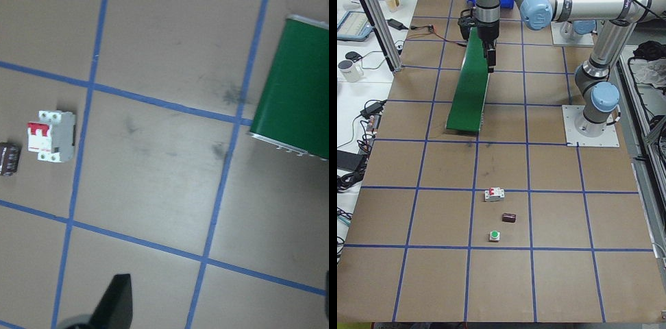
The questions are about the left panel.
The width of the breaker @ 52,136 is 7.3 cm.
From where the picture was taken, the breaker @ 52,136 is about 47.3 cm away.
